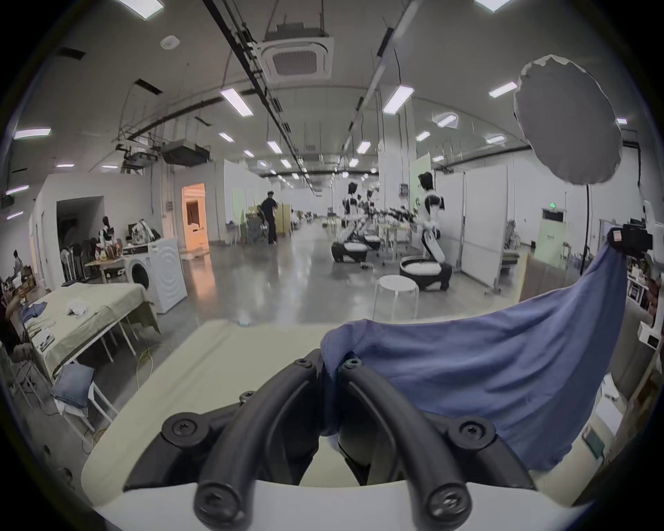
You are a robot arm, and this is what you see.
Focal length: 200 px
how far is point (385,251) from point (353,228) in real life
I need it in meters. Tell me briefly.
Straight line: 1.25 metres.
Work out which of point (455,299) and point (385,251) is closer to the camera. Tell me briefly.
Point (455,299) is nearer the lens.
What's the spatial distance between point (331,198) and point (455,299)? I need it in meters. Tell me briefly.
Best guess: 6.91 metres.
